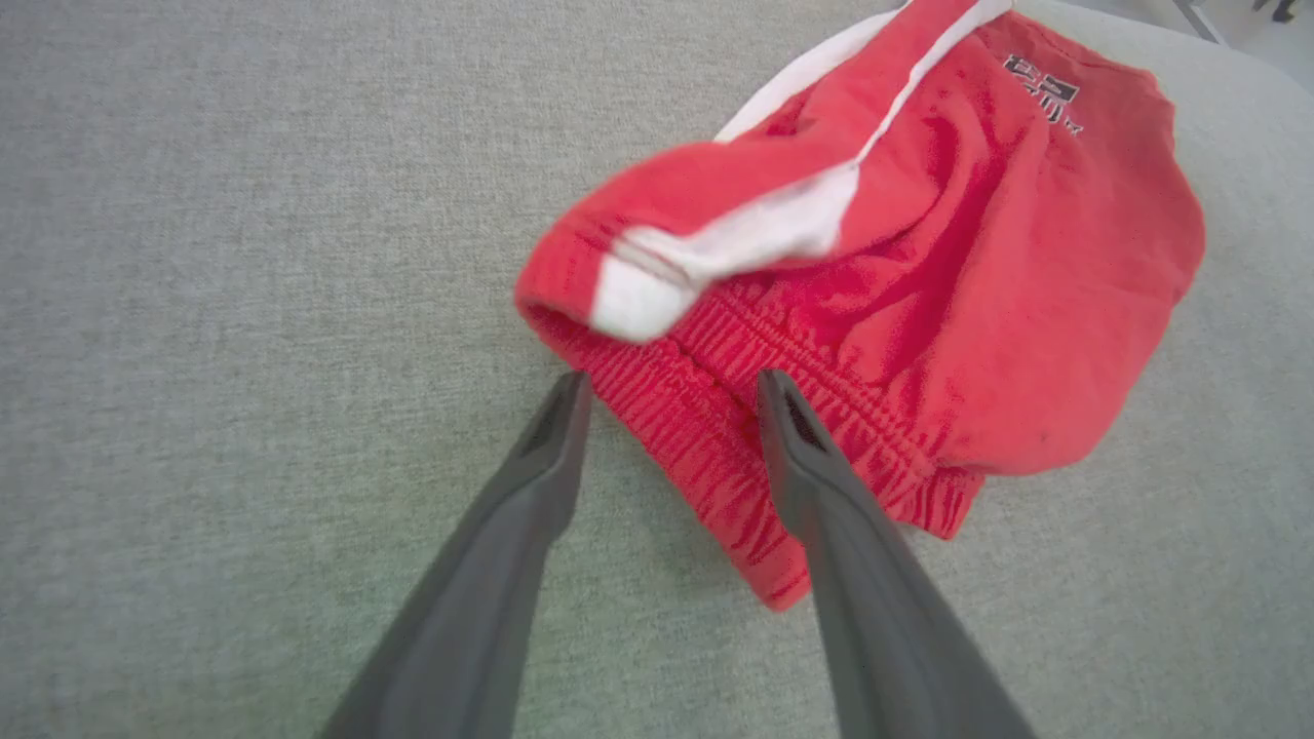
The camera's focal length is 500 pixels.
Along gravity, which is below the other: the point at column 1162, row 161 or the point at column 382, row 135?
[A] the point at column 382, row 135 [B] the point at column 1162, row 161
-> A
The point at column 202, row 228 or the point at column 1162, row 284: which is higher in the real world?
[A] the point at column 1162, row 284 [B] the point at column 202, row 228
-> A
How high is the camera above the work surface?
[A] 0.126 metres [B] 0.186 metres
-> A
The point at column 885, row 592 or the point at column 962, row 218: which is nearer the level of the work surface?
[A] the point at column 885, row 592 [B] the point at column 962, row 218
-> B
